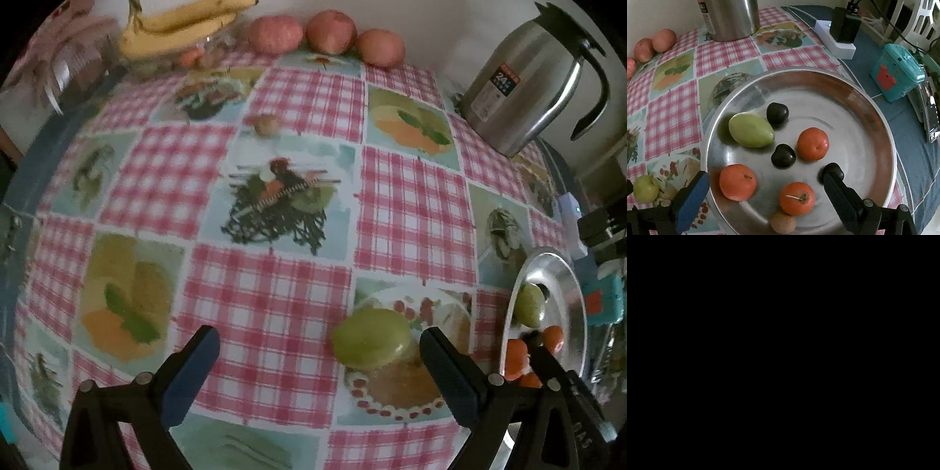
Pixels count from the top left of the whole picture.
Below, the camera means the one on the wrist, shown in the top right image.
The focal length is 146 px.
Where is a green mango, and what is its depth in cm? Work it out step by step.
Position in the image: (751, 129)
Edge pixels: (728, 130), (773, 130)
Apparent size = 773 - 728 = 45 px
Physical size: about 5.0 cm
Depth = focal length * physical size / apparent size = 146 * 5.0 / 45 = 16.2 cm
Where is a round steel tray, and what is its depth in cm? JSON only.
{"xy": [882, 121], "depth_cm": 14.6}
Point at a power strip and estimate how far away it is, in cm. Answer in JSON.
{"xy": [842, 50], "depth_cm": 21.6}
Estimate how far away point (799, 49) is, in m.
0.243
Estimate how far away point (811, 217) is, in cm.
14.5
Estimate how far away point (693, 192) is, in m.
0.078
